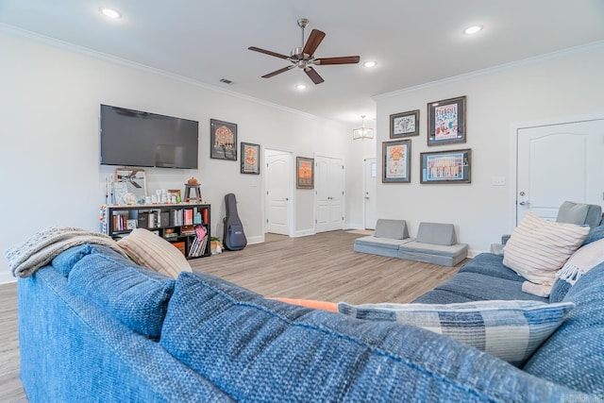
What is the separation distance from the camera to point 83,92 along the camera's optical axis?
3.76 metres

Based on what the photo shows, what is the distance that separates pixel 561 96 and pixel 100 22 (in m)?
5.79

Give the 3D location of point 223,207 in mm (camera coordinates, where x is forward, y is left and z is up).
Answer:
(5320, 1462, -105)

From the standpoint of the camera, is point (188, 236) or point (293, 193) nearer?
point (188, 236)

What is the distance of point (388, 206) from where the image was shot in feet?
18.1

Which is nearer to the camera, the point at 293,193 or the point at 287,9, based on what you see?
the point at 287,9

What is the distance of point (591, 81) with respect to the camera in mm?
3678

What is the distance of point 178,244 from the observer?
4.38 m

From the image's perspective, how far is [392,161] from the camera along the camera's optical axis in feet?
17.7

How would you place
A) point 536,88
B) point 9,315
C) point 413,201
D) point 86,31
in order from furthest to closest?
point 413,201 → point 536,88 → point 86,31 → point 9,315

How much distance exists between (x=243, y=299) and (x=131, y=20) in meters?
3.75

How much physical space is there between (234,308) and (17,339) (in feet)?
8.62

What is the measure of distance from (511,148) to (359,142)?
4.15m

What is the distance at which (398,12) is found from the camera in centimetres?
298

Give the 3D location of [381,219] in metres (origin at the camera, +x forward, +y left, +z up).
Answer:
(5.45, -1.51, -0.34)

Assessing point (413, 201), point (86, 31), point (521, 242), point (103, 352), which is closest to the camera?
point (103, 352)

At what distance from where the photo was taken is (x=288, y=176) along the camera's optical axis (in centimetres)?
673

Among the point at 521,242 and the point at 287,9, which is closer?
the point at 521,242

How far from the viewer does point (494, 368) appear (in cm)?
35

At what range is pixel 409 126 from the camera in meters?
5.17

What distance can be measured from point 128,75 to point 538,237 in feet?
16.7

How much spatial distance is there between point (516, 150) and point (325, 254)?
3.28m

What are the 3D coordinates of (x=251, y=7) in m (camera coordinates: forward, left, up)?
(2.89, 0.51, 1.96)
